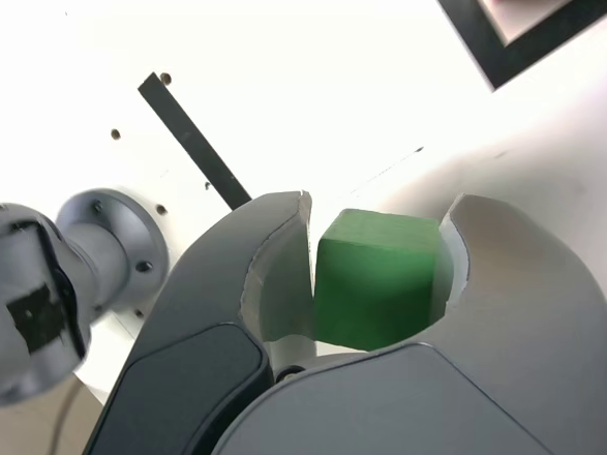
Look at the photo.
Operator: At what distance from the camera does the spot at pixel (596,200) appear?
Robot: 24.0 cm
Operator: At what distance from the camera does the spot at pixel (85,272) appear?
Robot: 28.4 cm
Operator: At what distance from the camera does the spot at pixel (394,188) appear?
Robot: 27.0 cm
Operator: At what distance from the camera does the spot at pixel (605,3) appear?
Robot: 20.9 cm
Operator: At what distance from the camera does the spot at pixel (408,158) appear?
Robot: 26.1 cm
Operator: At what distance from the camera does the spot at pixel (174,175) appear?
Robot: 31.2 cm
